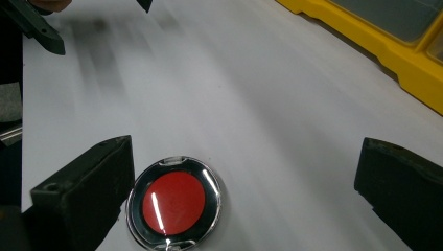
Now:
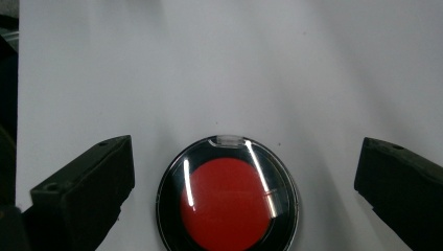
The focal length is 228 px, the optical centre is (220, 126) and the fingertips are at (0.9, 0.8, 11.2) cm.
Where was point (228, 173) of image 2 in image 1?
[174, 181]
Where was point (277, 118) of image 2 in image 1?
[206, 142]
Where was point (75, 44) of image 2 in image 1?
[64, 116]
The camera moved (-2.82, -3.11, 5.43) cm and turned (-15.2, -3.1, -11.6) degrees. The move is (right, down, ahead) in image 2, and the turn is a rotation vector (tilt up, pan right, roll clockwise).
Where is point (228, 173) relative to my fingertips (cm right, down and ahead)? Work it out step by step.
Match in image 1: (174, 181)
Lens distortion: small
Without the rotation = (174, 181) rotated by (15.2, 3.1, 11.6) degrees = (184, 111)
Shift in y = 111 - 173 = -62 px
Pixels from centre = 111 - 126 = -15 px
Depth = (focal length × move down - pixels from centre × move ahead) / shift = (228 × (-3.11) - (-15) × 5.43) / (-62) = (-709.08 - (-81.45)) / (-62) = -627.63 / (-62) = 10.1 cm
Right of the camera = (x - centre x) × depth / focal length = (228 - 220) × 10.1 / 228 = 0.4 cm
Down from the camera = (y - centre y) × depth / focal length = (173 - 126) × 10.1 / 228 = 2.1 cm
Offset = (right, down, depth) - fingertips = (0.4, 2.1, 10.1) - (0.9, 0.8, 11.2) = (-0.5, 1.3, -1.1) cm
Between the fingers? yes
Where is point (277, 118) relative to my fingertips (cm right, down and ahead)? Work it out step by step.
Match in image 1: (206, 142)
Lens distortion: small
Without the rotation = (206, 142) rotated by (15.2, 3.1, 11.6) degrees = (221, 79)
Shift in x = 221 - 277 = -56 px
Pixels from centre = 221 - 220 = 1 px
Depth = (focal length × move right - pixels from centre × move ahead) / shift = (228 × (-2.82) - 1 × 5.43) / (-56) = (-642.96 - 5.43) / (-56) = -648.39 / (-56) = 11.6 cm
Right of the camera = (x - centre x) × depth / focal length = (277 - 220) × 11.6 / 228 = 2.9 cm
Down from the camera = (y - centre y) × depth / focal length = (118 - 126) × 11.6 / 228 = -0.4 cm
Offset = (right, down, depth) - fingertips = (2.9, -0.4, 11.6) - (0.9, 0.8, 11.2) = (2.0, -1.2, 0.4) cm
Between the fingers? maybe
